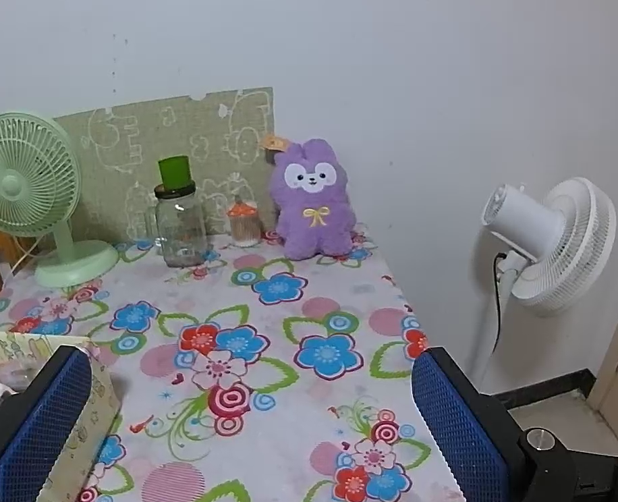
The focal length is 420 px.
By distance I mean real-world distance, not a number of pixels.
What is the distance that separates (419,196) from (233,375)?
0.574 metres

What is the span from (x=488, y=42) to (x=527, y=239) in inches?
15.98

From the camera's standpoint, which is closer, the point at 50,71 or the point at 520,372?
the point at 50,71

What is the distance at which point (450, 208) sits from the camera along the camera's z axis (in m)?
0.877

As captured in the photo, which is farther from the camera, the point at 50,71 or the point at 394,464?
the point at 50,71

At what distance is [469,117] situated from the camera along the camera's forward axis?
795mm

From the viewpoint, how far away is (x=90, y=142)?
728mm

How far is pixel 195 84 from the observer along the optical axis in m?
0.712

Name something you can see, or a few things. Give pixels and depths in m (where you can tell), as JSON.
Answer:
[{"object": "purple plush rabbit", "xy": [313, 200], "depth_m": 0.703}, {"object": "white floor fan", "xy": [550, 246], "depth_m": 0.708}, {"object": "green desk fan", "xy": [27, 192], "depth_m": 0.529}, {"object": "flowered table", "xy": [254, 381], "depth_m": 0.446}, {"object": "pale yellow fabric box", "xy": [86, 423]}]

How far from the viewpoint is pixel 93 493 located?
29.6 centimetres

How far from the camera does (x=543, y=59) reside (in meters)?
0.752

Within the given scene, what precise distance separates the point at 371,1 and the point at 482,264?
25.10 inches

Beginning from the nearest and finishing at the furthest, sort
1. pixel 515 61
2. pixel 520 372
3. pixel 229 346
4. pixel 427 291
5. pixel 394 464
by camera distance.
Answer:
pixel 394 464, pixel 229 346, pixel 515 61, pixel 427 291, pixel 520 372

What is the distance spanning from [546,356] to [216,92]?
47.13 inches

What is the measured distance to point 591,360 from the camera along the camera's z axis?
46.42 inches

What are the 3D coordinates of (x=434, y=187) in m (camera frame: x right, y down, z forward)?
(0.269, -0.131, 0.853)

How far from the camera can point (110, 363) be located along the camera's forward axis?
47.0 centimetres

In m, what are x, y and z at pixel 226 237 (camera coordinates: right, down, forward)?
(-0.164, -0.027, 0.818)
